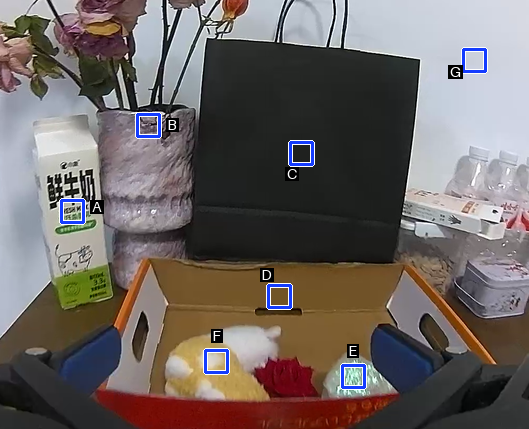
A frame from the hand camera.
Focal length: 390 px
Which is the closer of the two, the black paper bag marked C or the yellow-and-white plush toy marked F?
The yellow-and-white plush toy.
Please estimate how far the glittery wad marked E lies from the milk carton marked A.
347 mm.
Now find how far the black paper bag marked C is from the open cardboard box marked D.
175 mm.
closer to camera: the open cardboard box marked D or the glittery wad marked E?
The glittery wad.
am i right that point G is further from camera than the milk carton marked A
Yes.
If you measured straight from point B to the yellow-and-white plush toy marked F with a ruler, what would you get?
266 mm.
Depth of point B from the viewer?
420 mm.
